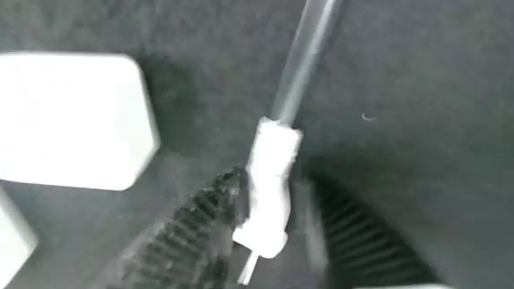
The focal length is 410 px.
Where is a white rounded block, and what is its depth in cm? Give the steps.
Pixel: (72, 118)
Opposite edges: (78, 187), (80, 53)
Apparent span = √((80 − 78)² + (187 − 53)²) = 134 px
True span ≈ 3.4 cm
Distance = focal length × true span / apparent span = 410 × 3.4 / 134 = 10.4 cm
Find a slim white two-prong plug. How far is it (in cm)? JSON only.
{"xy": [268, 198], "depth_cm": 12.1}
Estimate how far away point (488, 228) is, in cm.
12.9
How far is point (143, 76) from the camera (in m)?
0.11
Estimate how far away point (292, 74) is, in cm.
10.7
